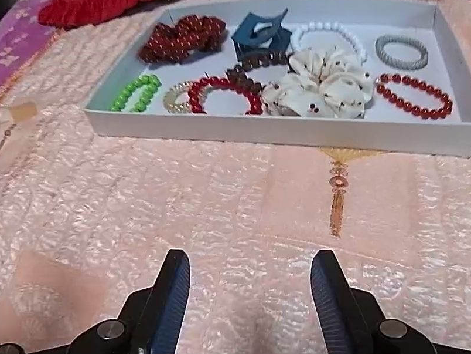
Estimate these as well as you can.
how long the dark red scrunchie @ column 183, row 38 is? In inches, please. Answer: 4.0 inches
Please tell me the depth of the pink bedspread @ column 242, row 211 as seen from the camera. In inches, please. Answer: 9.6 inches
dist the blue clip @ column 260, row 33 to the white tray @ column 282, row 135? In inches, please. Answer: 5.8 inches
